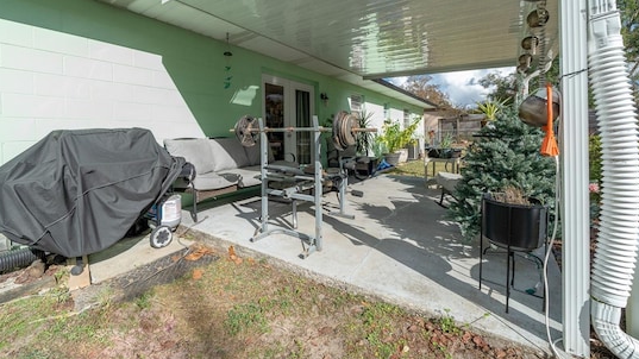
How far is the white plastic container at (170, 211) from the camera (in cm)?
331.1
